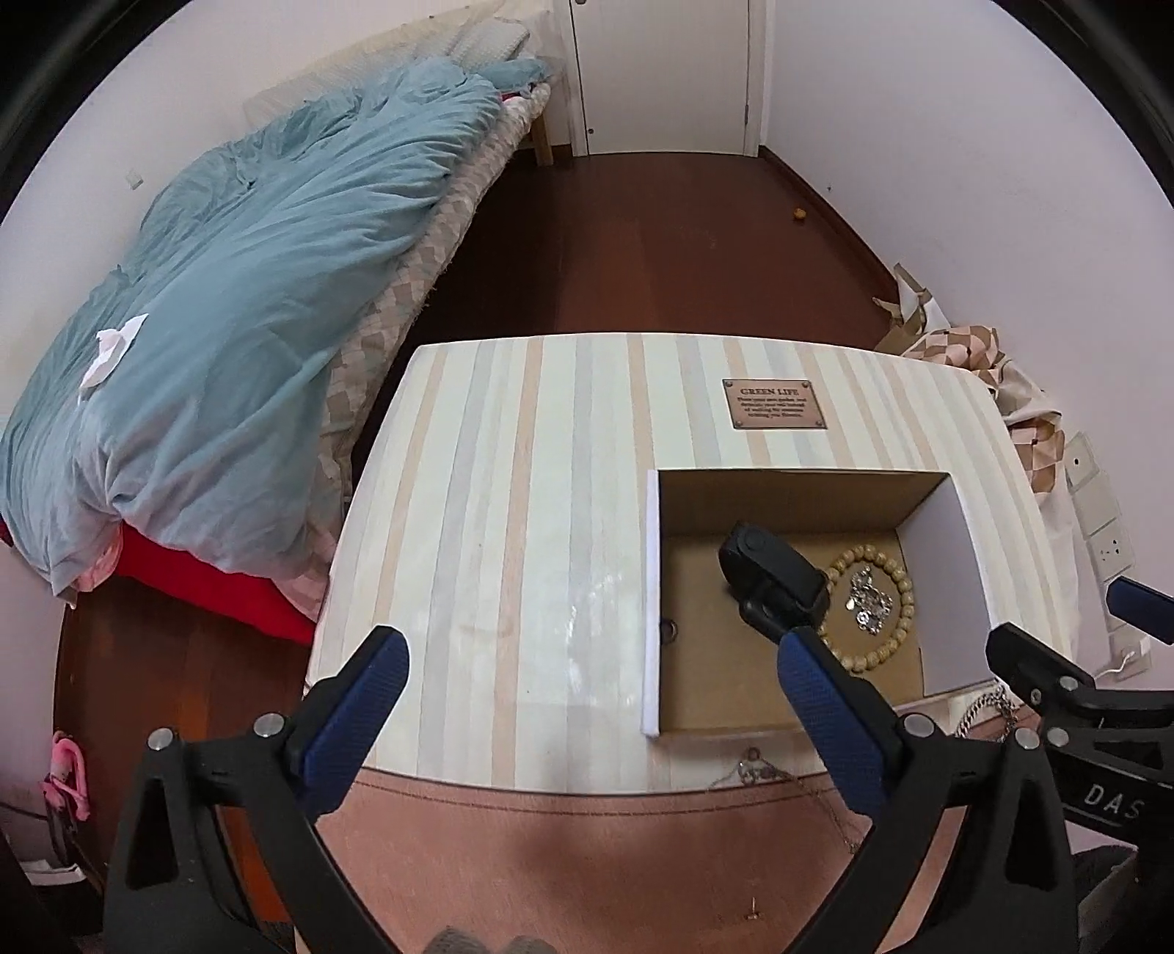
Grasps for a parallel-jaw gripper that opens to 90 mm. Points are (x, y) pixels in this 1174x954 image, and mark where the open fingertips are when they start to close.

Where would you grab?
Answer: [[732, 709], [733, 757]]

